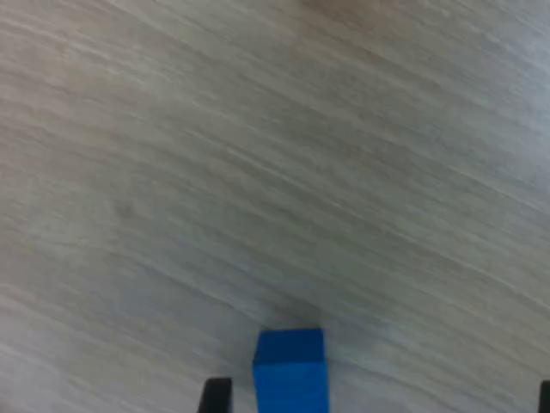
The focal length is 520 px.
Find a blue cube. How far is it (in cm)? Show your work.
Location: (290, 383)
Endpoints: (254, 373), (326, 370)
Size in pixels = √((326 - 254)² + (373 - 370)²) = 72 px
True size ≈ 2.5 cm
Depth = focal length × true size / size in pixels = 520 × 2.5 / 72 = 18.1 cm
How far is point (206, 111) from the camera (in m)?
0.187
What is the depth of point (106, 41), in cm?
18.3
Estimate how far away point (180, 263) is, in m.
0.203
